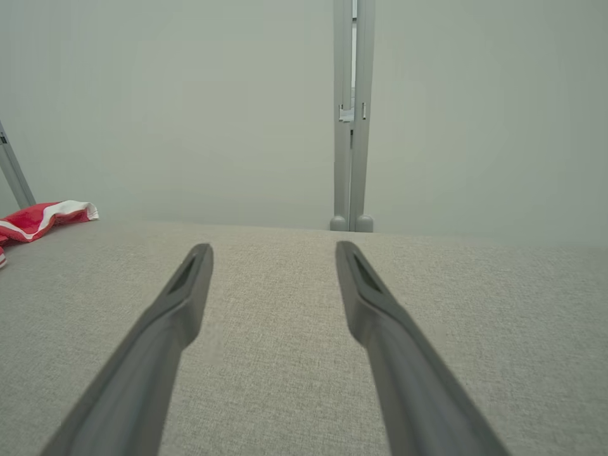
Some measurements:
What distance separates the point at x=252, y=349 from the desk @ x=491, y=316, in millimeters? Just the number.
208

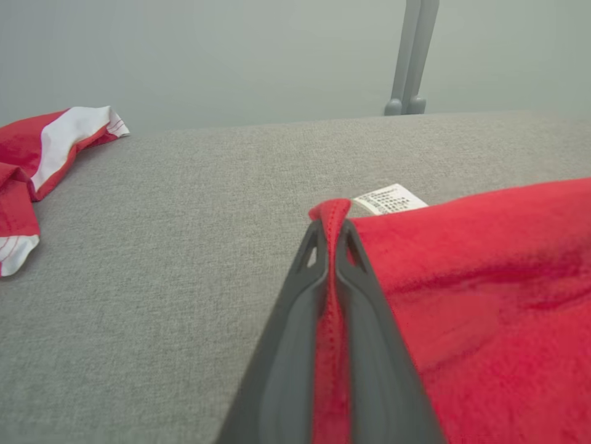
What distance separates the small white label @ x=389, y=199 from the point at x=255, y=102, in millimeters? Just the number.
423

